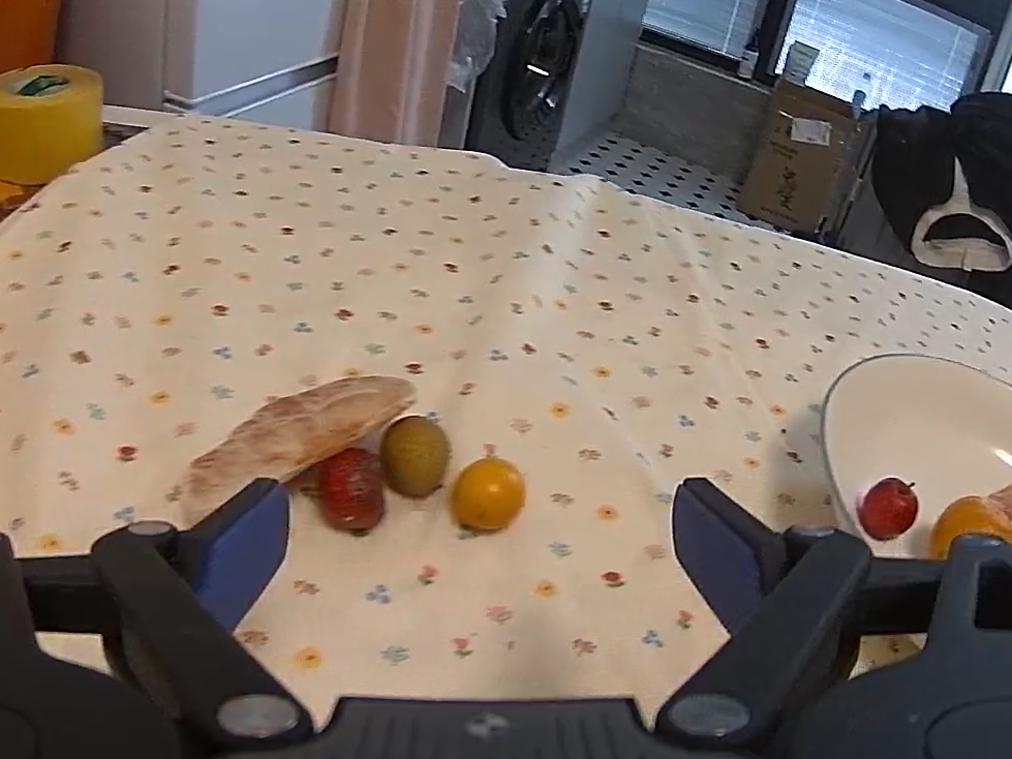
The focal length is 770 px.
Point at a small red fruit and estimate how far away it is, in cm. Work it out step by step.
Position in the image: (350, 478)
Opposite edges: (351, 448), (351, 532)
Apparent size = 532 − 448 = 84 px
Physical size ≈ 2.7 cm
Depth = focal length × physical size ÷ apparent size = 770 × 2.7 ÷ 84 = 24.8 cm
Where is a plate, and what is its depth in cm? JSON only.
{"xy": [943, 427], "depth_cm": 32.8}
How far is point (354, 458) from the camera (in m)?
0.241
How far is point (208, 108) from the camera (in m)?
0.934
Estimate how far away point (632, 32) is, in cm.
256.8
